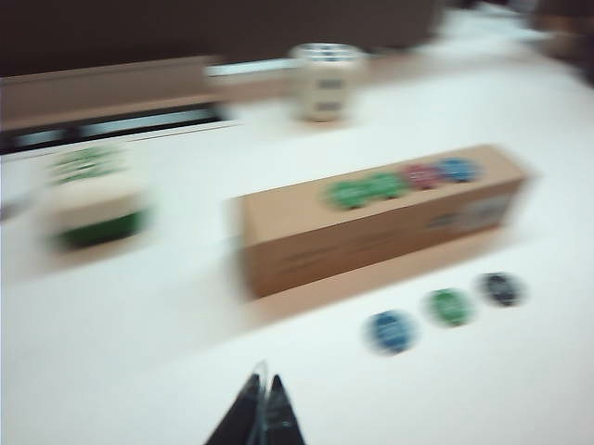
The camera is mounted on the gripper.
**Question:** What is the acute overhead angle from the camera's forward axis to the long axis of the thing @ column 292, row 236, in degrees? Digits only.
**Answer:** 68

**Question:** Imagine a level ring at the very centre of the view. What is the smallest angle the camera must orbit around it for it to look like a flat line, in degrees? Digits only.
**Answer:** 43

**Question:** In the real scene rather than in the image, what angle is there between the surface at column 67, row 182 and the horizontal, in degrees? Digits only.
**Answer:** 9

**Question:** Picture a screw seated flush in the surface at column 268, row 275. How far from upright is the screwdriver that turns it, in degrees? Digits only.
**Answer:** 87

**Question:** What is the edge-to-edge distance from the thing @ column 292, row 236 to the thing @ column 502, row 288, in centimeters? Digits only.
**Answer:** 4.5

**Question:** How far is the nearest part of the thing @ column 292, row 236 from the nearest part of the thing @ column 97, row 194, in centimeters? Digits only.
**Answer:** 10.0

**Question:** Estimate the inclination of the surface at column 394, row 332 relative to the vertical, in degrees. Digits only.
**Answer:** 87

